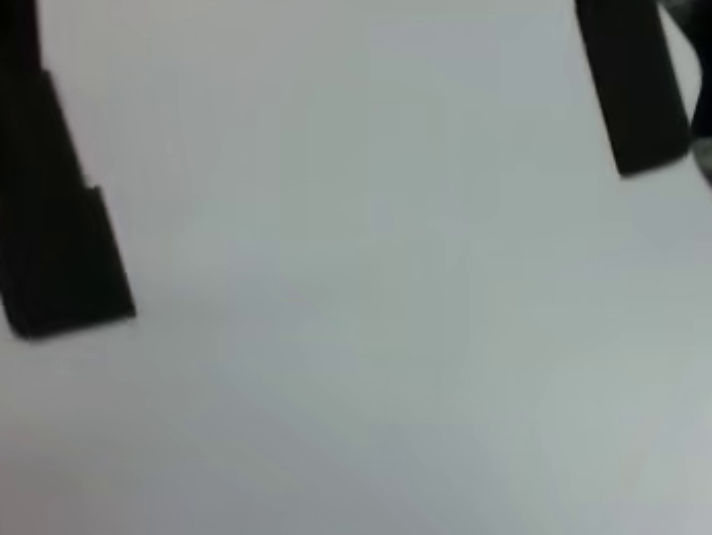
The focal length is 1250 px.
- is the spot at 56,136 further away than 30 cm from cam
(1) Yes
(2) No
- 2
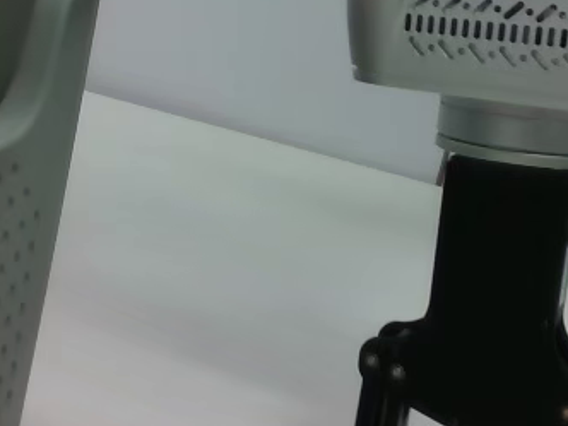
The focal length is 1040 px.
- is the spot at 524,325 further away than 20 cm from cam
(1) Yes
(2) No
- 1
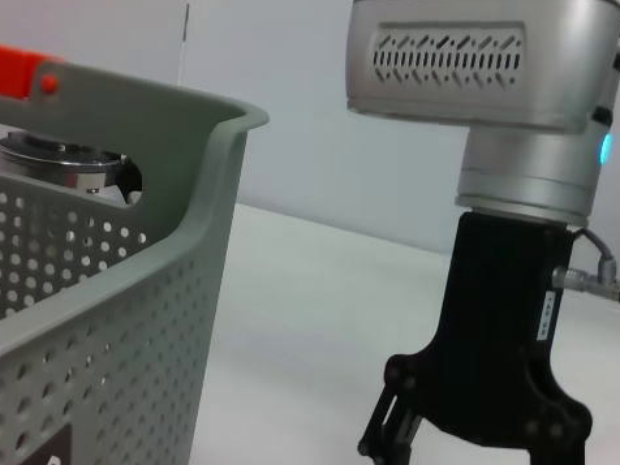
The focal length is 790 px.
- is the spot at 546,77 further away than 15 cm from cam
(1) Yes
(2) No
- 1
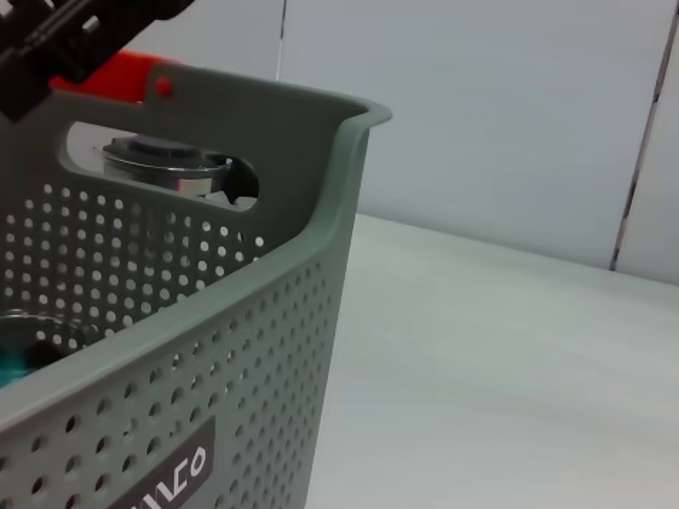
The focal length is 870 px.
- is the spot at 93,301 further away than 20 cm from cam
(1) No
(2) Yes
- 2
